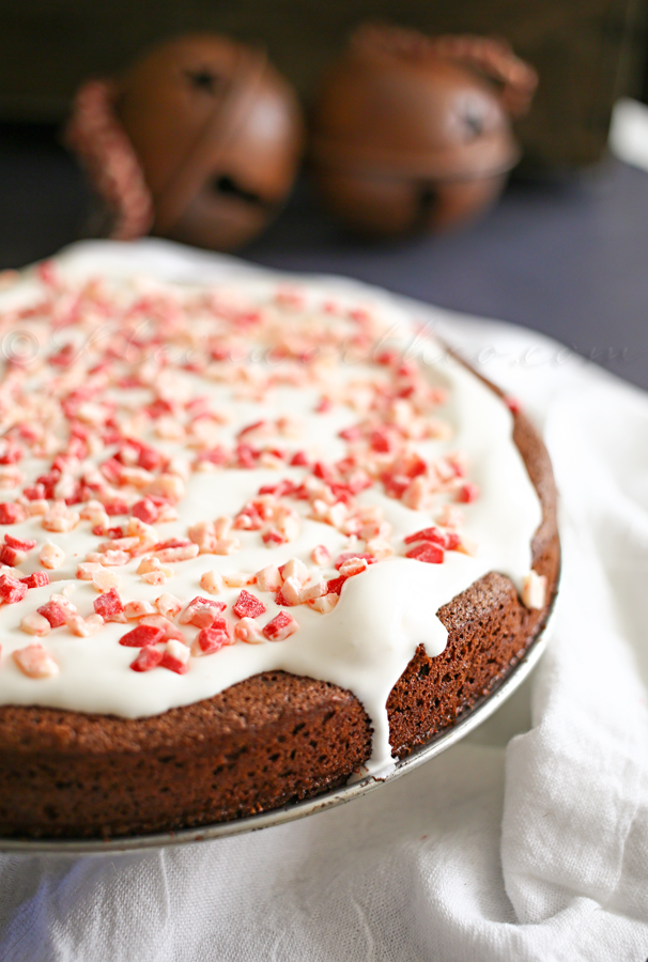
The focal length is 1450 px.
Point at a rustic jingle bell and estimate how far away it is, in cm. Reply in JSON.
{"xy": [191, 141], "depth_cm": 59.3}
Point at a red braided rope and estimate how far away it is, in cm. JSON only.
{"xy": [456, 49], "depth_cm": 61.5}
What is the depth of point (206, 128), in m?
0.59
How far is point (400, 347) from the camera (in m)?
0.48
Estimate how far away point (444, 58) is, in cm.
61.4
